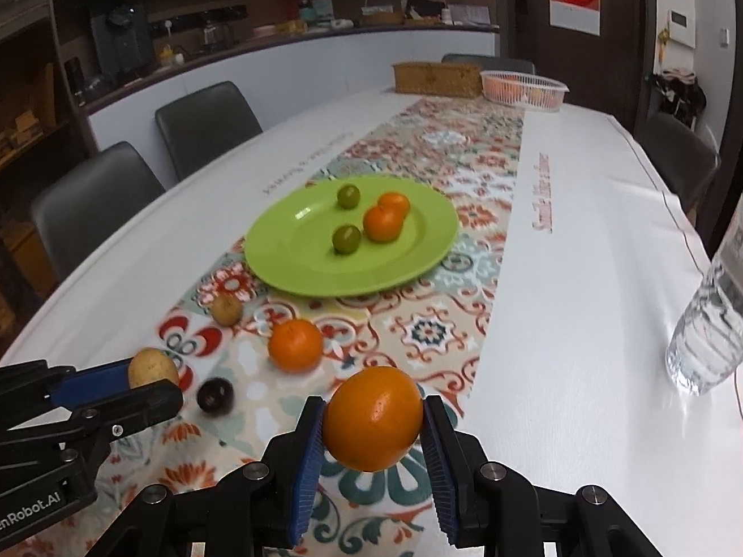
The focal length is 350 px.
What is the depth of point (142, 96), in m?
0.771
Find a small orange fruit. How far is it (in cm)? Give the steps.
Position in the image: (297, 344)
Edge pixels: (267, 346), (322, 346)
Apparent size = 322 - 267 = 55 px
Physical size ≈ 3.8 cm
Distance from the camera = focal length * physical size / apparent size = 350 * 3.8 / 55 = 24.2 cm
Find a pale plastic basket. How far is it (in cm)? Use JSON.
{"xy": [511, 89], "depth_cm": 75.3}
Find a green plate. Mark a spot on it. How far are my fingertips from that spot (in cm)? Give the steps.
Where the fingertips would meet: pixel (376, 407), depth ≈ 12.9 cm
Green plate: pixel (291, 255), depth ≈ 34.1 cm
Forward = object depth - fingertip depth = 34.1 - 12.9 = 21.2 cm
Right of the fingertips ≈ -8.4 cm
Down from the fingertips ≈ -9.3 cm
Straight-line distance = sqrt(forward^2 + right^2 + down^2) = sqrt(21.2^2 + (-8.4)^2 + (-9.3)^2) = 24.6 cm
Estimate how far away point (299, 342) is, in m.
0.230
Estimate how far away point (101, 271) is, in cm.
39.3
